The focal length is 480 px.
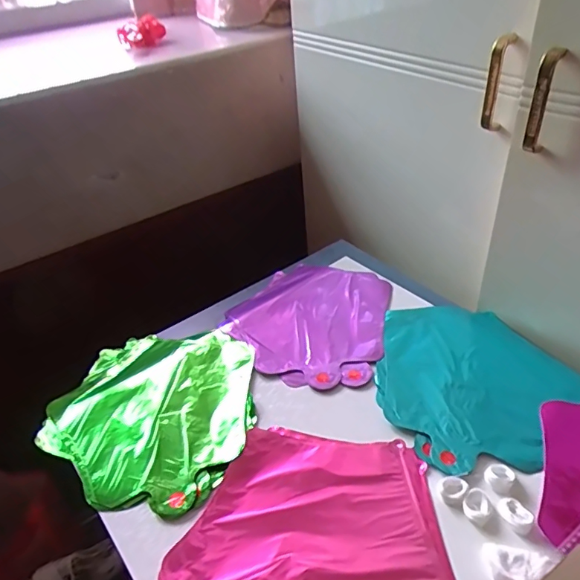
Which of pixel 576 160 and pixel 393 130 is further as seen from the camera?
pixel 393 130

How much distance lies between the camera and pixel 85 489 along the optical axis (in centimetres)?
49.5

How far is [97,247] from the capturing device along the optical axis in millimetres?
907

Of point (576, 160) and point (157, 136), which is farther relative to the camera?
point (157, 136)

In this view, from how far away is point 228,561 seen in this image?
427 millimetres

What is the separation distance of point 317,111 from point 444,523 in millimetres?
865

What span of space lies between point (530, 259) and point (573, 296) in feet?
0.230

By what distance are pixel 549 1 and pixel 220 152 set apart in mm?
847

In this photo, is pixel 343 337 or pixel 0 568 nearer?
pixel 343 337

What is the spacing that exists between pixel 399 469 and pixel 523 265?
1.059ft

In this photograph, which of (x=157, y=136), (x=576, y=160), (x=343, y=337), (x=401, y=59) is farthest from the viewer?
(x=401, y=59)

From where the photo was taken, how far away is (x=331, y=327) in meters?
0.656

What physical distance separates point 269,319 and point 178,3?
1542 mm

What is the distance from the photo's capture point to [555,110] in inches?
19.55

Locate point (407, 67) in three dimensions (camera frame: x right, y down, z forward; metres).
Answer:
(0.274, -0.518, 1.117)

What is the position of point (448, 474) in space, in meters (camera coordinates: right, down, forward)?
(0.156, 0.181, 0.474)

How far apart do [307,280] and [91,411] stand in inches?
14.07

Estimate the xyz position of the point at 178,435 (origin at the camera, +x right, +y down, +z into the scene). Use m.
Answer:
(-0.125, 0.163, 0.538)

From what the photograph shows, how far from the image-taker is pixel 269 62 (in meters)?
1.058

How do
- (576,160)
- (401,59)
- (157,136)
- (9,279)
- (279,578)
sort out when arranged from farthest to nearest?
(401,59)
(157,136)
(9,279)
(576,160)
(279,578)

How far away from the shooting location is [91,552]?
2.970 ft

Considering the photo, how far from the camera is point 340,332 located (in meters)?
0.652

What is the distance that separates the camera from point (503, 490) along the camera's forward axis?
45.6cm
